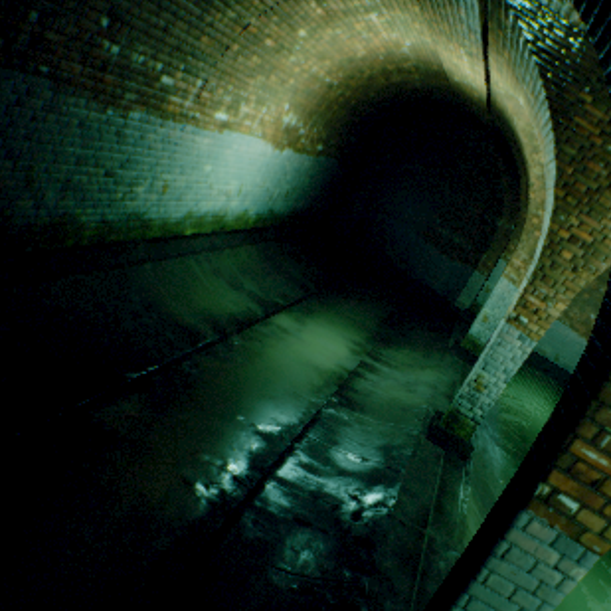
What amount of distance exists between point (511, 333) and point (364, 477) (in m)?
2.56

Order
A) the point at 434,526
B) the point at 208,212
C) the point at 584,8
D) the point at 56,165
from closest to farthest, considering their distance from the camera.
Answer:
the point at 584,8, the point at 434,526, the point at 56,165, the point at 208,212

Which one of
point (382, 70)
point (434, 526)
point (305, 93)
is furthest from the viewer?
point (382, 70)

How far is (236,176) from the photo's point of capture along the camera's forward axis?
1083 cm

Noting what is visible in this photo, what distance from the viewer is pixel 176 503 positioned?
545cm

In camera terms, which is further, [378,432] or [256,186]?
[256,186]

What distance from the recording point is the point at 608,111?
230 inches

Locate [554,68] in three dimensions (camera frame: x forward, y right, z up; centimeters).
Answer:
(587, 229, 211)

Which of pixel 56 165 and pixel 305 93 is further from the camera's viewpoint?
pixel 305 93

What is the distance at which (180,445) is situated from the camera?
6.29 m

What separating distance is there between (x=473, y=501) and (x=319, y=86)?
750 centimetres

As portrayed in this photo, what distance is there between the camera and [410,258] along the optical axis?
17.9 metres

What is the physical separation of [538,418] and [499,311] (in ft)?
9.56

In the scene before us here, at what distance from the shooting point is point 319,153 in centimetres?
1414

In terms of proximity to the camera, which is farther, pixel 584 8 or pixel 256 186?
pixel 256 186

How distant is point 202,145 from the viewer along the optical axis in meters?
9.21

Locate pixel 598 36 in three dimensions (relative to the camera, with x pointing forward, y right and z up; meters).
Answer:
(3.39, 1.56, 1.39)

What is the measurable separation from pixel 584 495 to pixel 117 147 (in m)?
6.28

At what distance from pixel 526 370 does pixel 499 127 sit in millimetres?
6644

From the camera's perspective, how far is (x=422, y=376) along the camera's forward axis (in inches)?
424

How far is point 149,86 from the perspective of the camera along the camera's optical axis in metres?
7.41

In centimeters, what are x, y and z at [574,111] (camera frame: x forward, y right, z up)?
(610, 260, 183)

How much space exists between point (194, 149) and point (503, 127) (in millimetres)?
7352
